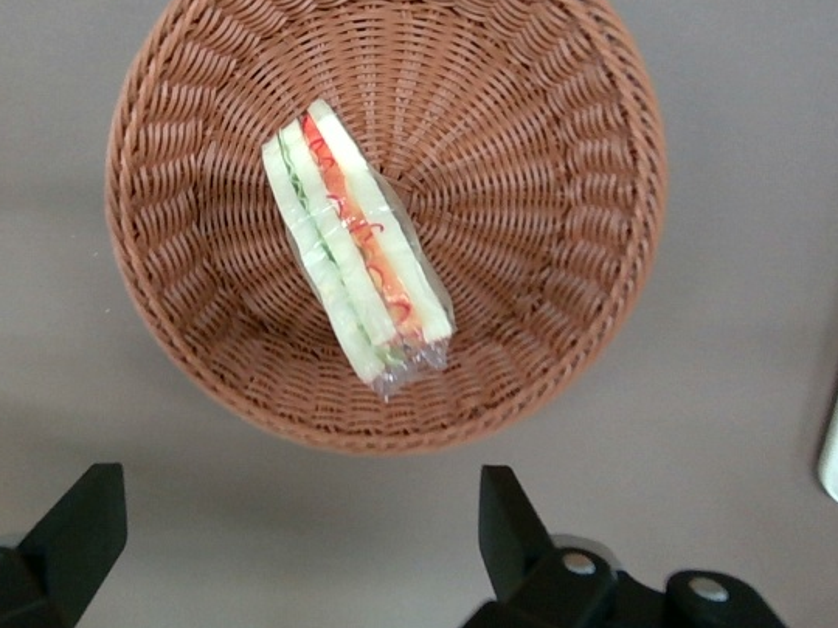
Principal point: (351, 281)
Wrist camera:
Q1. Please provide the x, y, z coordinates, in cm, of the sandwich in a frame centered at the closed fingertips of the gripper and aligned with the camera (x right, y down, z forward).
A1. (1.3, -6.9, 11.7)

